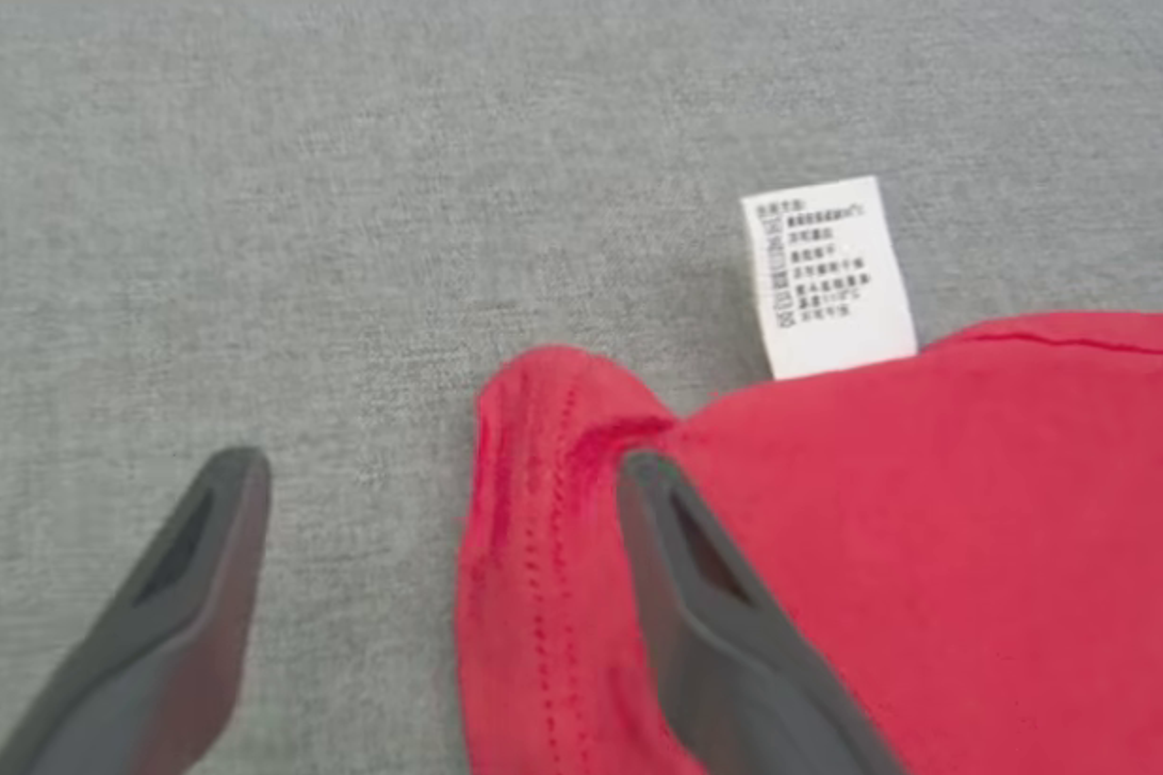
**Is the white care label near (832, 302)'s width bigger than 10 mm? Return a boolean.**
true

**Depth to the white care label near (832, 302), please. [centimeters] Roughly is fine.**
16

